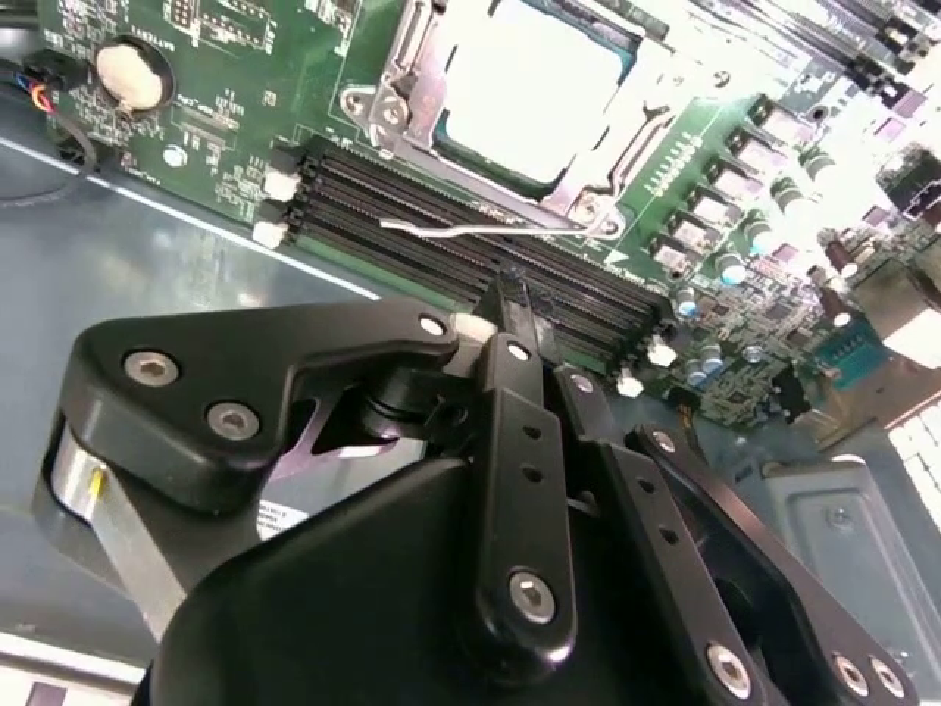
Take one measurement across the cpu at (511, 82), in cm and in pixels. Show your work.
Actual span: about 4.5 cm
Edges: (456, 55), (597, 126)
Span in pixels = sqrt((597 - 456)^2 + (126 - 55)^2) = 158 px
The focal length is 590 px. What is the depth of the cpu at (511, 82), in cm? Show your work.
Distance from the camera = focal length * actual span / span in pixels = 590 * 4.5 / 158 = 16.8 cm
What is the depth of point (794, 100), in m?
0.168
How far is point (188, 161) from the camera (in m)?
0.203
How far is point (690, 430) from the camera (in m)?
0.249
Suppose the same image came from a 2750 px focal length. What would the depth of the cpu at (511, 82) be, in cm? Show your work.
Distance from the camera = focal length * actual span / span in pixels = 2750 * 4.5 / 158 = 78.3 cm
